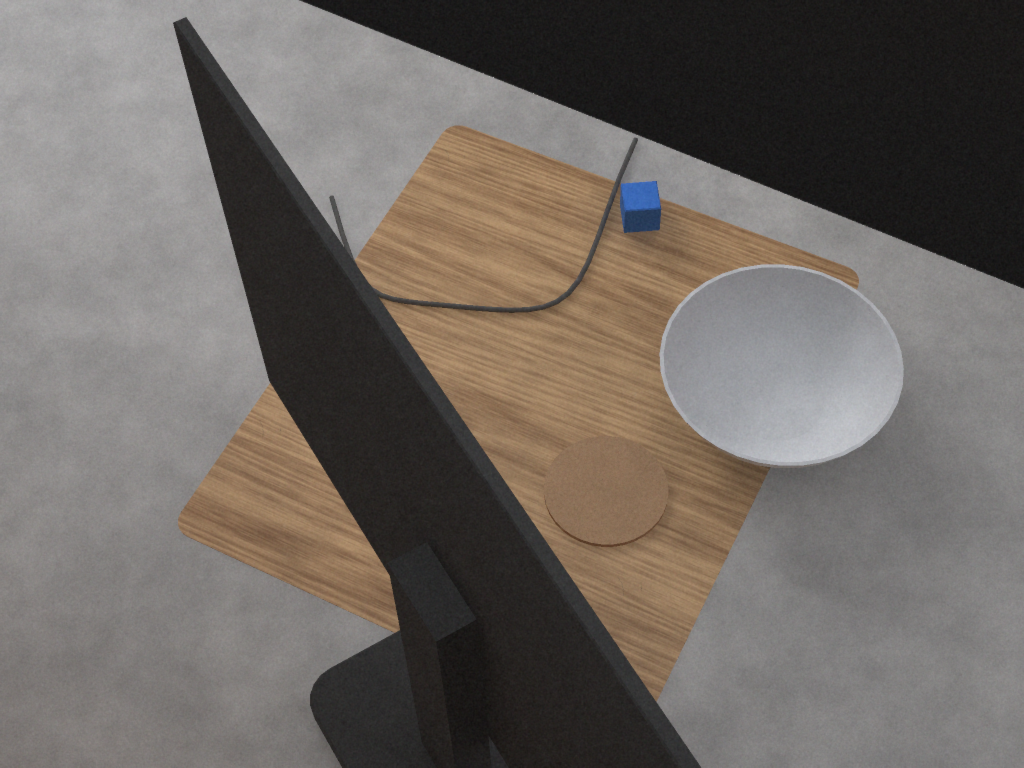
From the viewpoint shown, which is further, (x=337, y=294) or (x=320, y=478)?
(x=320, y=478)

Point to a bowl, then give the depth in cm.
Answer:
(781, 365), 131.8 cm

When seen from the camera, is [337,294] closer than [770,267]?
Yes

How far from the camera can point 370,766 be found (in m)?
1.142

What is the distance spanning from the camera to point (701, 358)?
1308 mm

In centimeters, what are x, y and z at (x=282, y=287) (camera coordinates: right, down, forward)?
(-13.4, -5.6, 97.9)

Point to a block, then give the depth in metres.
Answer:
(640, 206), 1.375 metres

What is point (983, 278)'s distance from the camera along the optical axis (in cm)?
136.5

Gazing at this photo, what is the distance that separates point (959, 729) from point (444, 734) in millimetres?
372

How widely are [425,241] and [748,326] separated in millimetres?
279

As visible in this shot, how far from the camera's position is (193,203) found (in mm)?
1429

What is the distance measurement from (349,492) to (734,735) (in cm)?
31.6

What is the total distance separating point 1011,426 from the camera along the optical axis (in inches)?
50.70

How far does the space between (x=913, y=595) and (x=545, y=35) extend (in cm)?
92.6

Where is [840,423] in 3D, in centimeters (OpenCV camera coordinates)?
(25.0, 3.0, 128.0)

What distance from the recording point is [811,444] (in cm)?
127.5

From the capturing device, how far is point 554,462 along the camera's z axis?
1.275 m

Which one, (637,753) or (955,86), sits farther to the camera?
(955,86)

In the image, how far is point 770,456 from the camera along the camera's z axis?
1263 mm
